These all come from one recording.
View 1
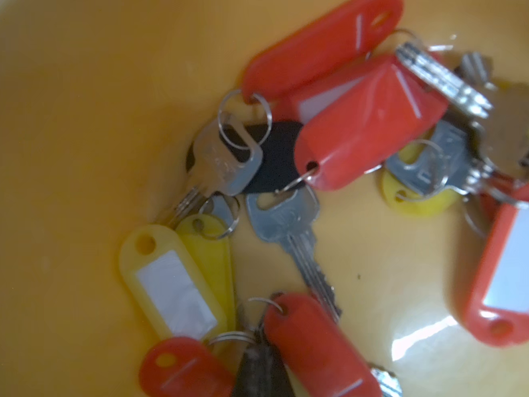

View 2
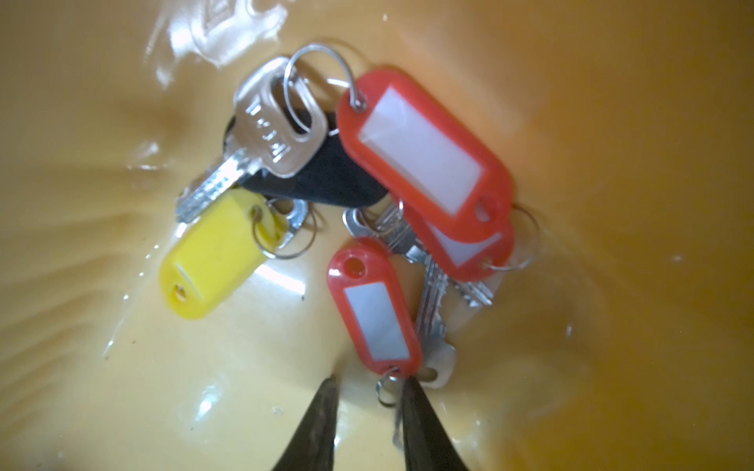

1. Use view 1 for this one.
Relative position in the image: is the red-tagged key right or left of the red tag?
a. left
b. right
b.
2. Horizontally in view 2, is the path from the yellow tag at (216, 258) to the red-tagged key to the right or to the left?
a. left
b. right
b.
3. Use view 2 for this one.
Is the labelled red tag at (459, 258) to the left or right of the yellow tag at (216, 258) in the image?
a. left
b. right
b.
